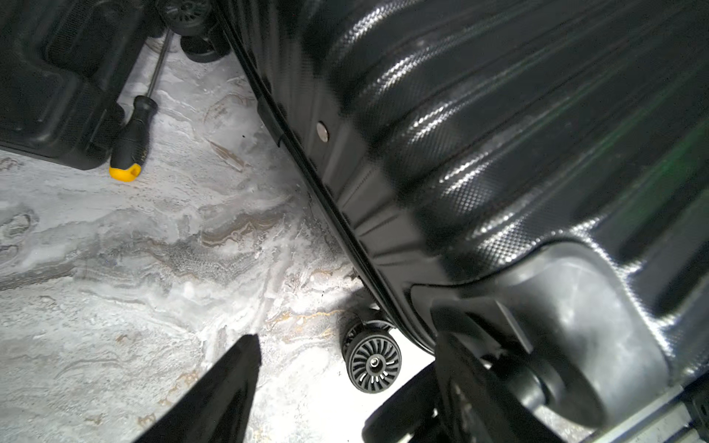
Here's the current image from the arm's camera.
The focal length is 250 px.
To fit around the caster wheel at (372, 356), the fingers should spread 0.06 m.
